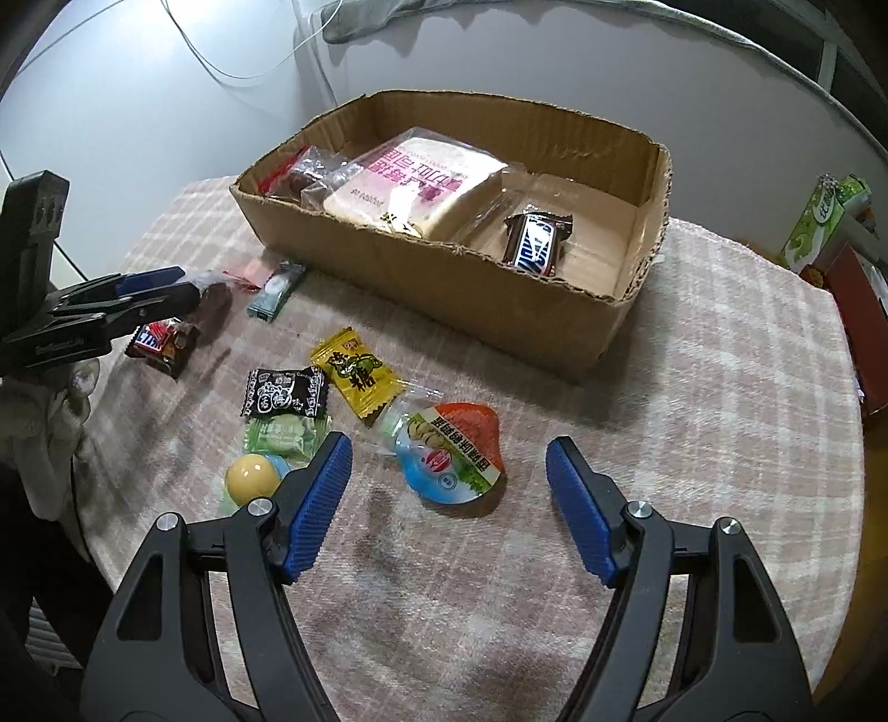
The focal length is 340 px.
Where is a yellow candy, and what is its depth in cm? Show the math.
Position in the image: (358, 372)
Endpoints: (337, 390), (377, 357)
Apparent size = √((377 − 337)² + (390 − 357)²) = 52 px
True size ≈ 2.5 cm
Distance = focal length × true size / apparent size = 340 × 2.5 / 52 = 16.3 cm
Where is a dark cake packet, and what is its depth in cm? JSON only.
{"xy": [306, 173], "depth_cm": 20.8}
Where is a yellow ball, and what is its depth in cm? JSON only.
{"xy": [253, 475], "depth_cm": 12.8}
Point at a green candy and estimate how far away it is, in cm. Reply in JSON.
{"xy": [283, 436], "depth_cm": 15.2}
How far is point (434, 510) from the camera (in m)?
0.13
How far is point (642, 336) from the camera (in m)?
0.16
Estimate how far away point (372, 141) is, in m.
0.28
